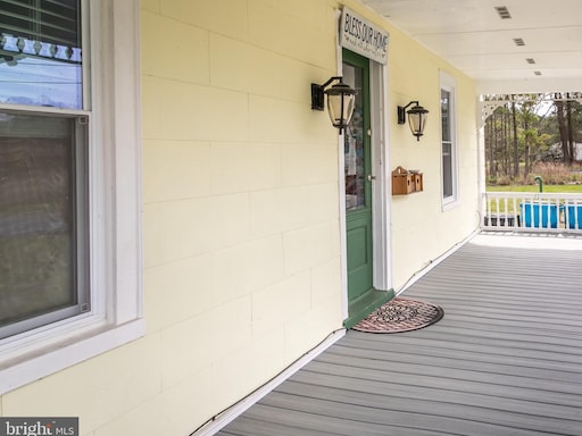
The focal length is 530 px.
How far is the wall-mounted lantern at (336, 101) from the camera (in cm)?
342.4
